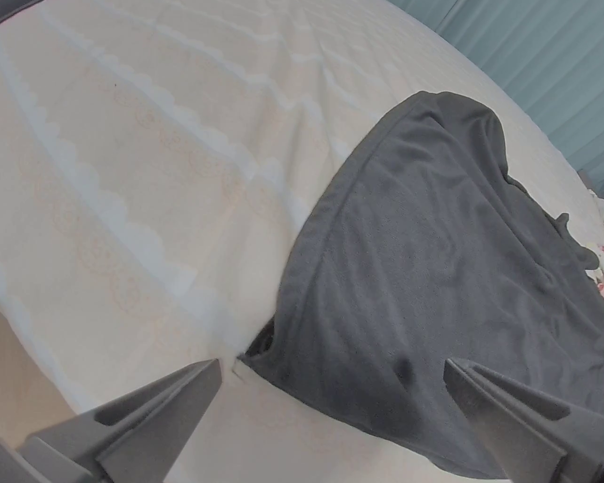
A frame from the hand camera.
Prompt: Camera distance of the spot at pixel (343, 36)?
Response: Approx. 12 inches.

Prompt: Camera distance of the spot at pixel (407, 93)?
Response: Approx. 11 inches.

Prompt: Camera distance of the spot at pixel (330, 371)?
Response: Approx. 4 inches.

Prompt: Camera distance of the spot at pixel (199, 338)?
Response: Approx. 4 inches.

